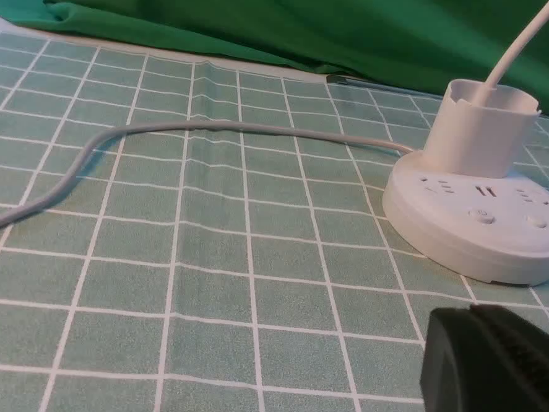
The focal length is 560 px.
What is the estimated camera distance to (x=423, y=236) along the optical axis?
0.388 meters

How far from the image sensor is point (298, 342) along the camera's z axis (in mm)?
307

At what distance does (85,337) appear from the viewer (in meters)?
0.281

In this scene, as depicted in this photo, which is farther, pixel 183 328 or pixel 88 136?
pixel 88 136

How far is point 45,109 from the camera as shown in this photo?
466 mm

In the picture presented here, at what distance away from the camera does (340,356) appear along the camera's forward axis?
304 mm

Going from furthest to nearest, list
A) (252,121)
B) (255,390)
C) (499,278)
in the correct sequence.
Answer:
(252,121), (499,278), (255,390)

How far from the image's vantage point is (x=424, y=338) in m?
0.328

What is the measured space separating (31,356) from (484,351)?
0.231 m

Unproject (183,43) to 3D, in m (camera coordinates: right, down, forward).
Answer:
(-0.102, -0.182, 0.625)

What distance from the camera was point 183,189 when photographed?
40.8cm

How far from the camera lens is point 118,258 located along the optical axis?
33.4cm

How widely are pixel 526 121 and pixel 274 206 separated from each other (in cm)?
18.8

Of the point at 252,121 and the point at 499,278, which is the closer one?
the point at 499,278

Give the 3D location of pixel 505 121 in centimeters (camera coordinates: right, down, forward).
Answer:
(16.2, -5.9, 39.9)

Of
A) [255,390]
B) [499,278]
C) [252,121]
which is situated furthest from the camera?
[252,121]

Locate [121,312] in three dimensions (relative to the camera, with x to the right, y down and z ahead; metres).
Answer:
(-0.083, 0.058, 0.299)

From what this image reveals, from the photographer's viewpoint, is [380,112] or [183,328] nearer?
[183,328]

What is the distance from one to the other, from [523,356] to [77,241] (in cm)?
29.0

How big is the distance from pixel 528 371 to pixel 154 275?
0.260m

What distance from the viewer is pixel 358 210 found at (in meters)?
0.427

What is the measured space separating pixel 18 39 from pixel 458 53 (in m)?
0.465

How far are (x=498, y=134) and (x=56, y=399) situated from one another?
33.1 centimetres
